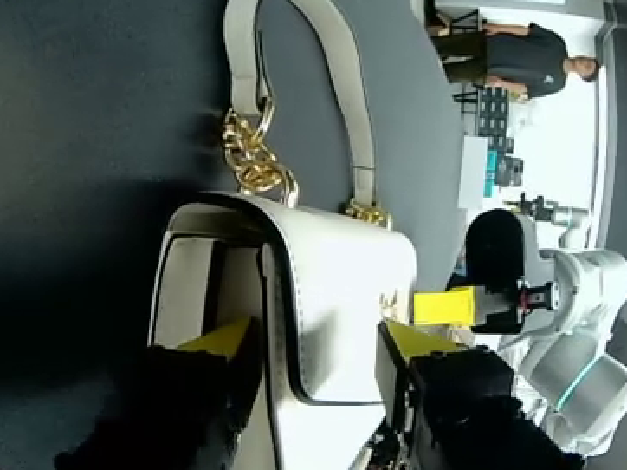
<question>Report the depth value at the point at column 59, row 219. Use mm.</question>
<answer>Roughly 86 millimetres from the viewpoint.</answer>
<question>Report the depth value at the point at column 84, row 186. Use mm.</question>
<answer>Roughly 92 millimetres from the viewpoint.</answer>
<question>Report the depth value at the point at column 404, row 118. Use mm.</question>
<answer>Roughly 415 millimetres from the viewpoint.</answer>
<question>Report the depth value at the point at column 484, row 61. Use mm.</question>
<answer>Roughly 2449 millimetres from the viewpoint.</answer>
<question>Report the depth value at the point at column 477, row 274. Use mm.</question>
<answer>Roughly 337 millimetres from the viewpoint.</answer>
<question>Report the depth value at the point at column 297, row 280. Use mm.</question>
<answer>Roughly 104 millimetres from the viewpoint.</answer>
